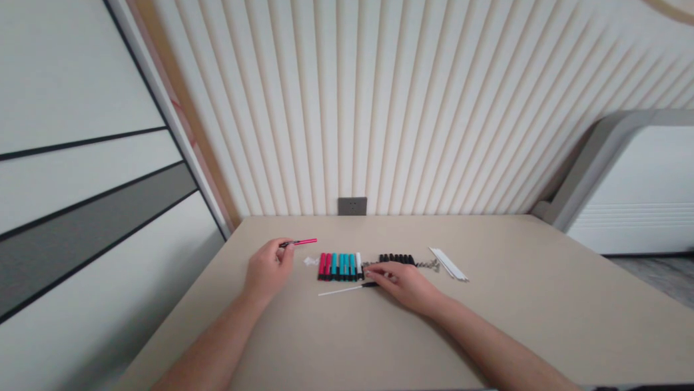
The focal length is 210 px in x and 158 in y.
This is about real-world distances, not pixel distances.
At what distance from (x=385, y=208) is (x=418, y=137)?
0.982 feet

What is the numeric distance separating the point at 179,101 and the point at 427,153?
1.951 feet

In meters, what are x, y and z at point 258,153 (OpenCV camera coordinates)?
(-0.226, -0.143, 0.527)

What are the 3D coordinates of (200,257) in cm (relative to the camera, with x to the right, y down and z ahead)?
(-39.5, 21.7, 57.8)

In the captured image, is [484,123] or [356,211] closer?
[484,123]

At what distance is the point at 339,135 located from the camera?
505mm

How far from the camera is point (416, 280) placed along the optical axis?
36.6 centimetres

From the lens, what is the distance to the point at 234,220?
0.695 meters

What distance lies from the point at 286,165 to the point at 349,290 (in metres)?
0.406

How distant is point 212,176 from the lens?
1.861ft

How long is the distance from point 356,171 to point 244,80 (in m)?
0.365

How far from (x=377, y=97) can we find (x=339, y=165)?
9.02 inches

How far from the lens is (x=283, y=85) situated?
419mm

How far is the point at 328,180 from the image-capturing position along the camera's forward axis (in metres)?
0.595

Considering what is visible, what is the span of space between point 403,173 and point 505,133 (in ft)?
0.921

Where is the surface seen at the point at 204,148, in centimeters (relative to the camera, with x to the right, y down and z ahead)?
(-35.6, -15.7, 51.4)

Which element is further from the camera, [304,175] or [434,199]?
[434,199]

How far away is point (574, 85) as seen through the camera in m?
0.457

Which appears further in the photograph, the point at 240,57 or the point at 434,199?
the point at 434,199

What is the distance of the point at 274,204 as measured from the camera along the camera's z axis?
645 millimetres

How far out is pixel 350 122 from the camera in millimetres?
482
